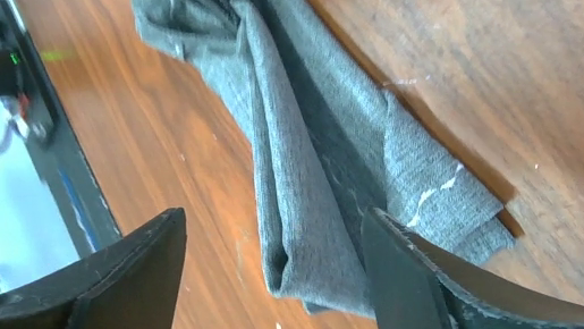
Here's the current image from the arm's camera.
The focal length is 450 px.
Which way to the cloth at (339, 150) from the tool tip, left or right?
Right
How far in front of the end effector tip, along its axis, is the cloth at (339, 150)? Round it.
8 cm
